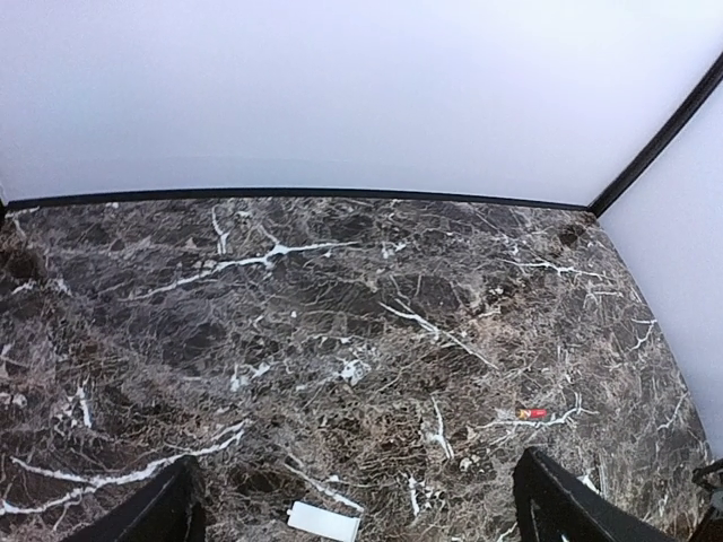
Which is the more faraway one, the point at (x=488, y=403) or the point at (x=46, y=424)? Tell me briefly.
It would be the point at (x=488, y=403).
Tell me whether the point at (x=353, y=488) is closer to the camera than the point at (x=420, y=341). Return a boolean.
True
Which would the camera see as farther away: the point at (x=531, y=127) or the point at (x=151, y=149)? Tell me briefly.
It would be the point at (x=531, y=127).
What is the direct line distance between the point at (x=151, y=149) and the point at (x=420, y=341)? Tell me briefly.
39.1 cm or so.
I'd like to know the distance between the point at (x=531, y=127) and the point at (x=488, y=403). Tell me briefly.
Looks like 43.3 cm.
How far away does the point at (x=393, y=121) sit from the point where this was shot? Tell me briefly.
The point at (x=393, y=121) sits about 48.4 cm away.
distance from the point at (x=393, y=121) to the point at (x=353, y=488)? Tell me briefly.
I get 43.4 cm.
